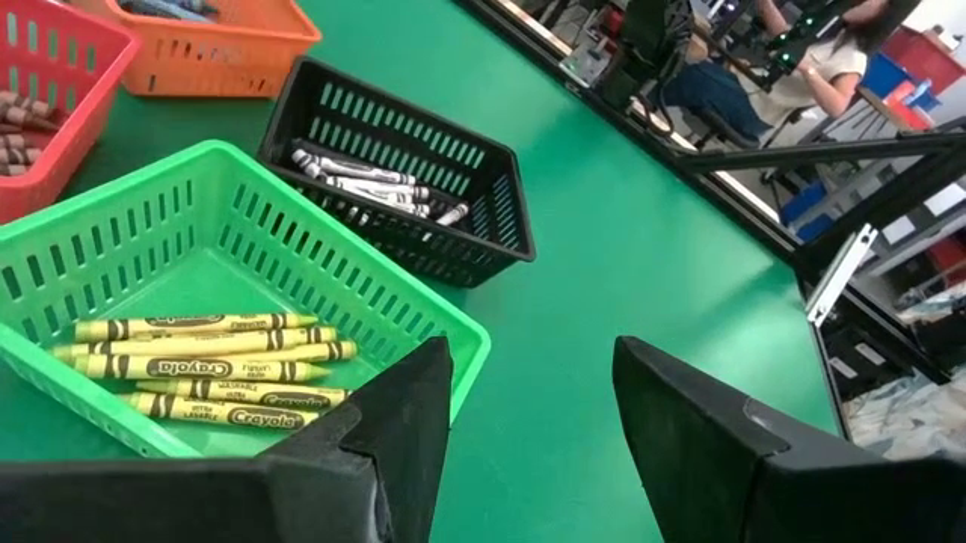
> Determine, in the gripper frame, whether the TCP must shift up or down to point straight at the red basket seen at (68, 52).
up
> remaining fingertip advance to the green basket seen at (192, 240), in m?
0.124 metres
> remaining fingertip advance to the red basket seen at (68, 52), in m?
0.146 metres
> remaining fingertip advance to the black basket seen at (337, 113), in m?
0.237 metres
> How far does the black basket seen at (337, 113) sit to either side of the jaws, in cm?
left: 10.8 centimetres
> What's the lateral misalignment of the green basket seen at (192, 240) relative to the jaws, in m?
left: 0.150 metres
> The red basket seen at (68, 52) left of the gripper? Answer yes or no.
yes
